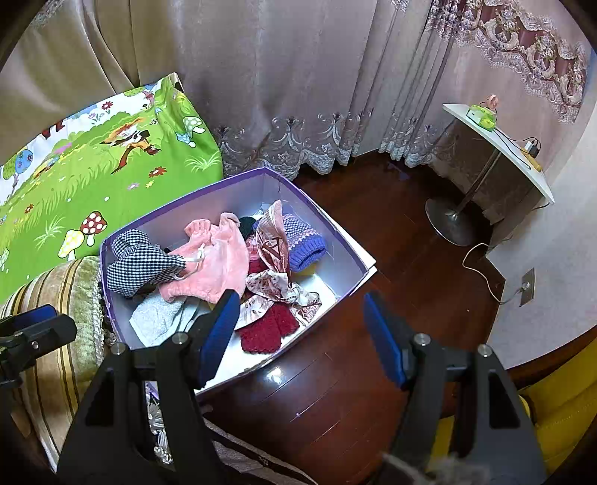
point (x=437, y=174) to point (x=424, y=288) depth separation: 55.4 cm
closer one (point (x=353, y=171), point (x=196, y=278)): point (x=196, y=278)
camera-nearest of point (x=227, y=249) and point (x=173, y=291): point (x=173, y=291)
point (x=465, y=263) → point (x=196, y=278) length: 137.5 cm
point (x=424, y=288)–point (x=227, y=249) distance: 99.5 cm
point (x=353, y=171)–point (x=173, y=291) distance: 137.6 cm
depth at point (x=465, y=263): 109.2 cm
